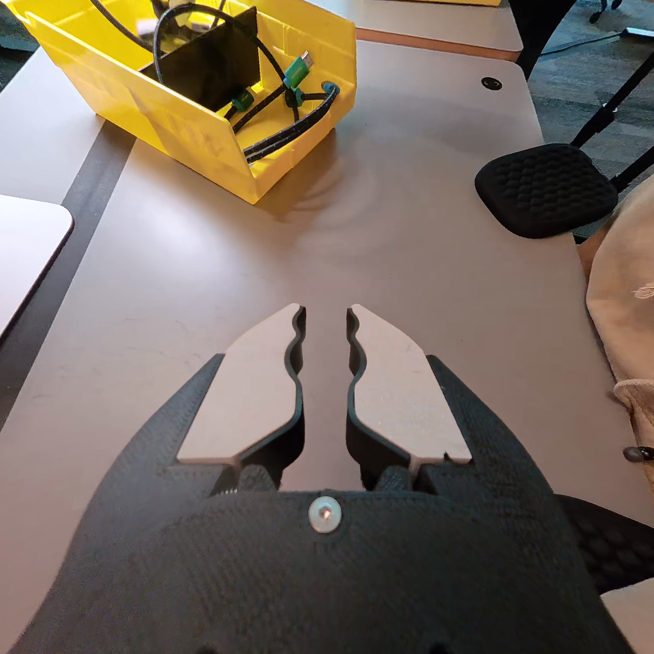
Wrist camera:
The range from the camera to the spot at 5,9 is 63.0 inches.
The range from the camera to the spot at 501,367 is 10.9 inches.
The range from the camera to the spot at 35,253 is 11.0 inches.
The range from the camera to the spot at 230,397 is 3.1 inches.
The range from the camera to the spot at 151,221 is 12.1 inches.
